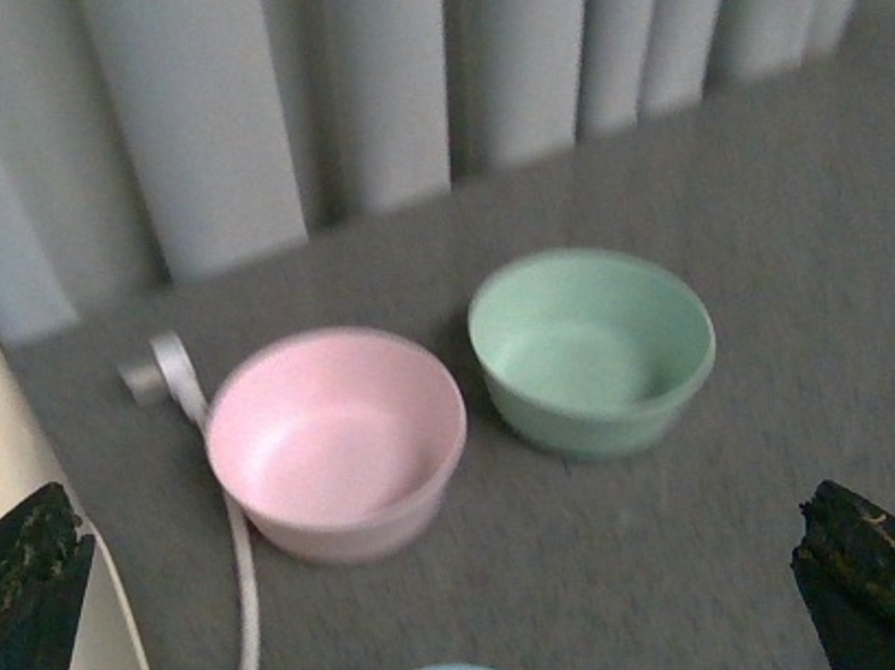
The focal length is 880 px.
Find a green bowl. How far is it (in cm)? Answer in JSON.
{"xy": [591, 338], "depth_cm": 48.6}
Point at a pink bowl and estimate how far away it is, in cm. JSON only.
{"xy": [338, 430], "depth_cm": 45.0}
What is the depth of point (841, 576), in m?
0.091
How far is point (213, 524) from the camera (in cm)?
41.5
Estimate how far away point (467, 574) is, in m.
0.384
